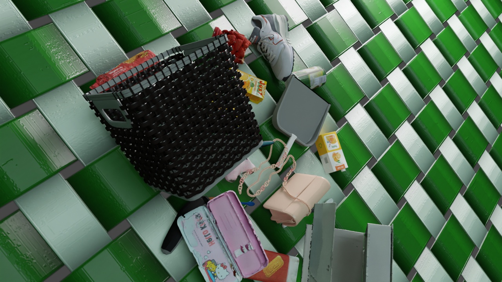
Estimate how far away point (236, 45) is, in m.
0.961
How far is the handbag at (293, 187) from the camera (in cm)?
92.0
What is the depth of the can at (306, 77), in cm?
111.0
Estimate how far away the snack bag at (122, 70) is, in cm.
86.2
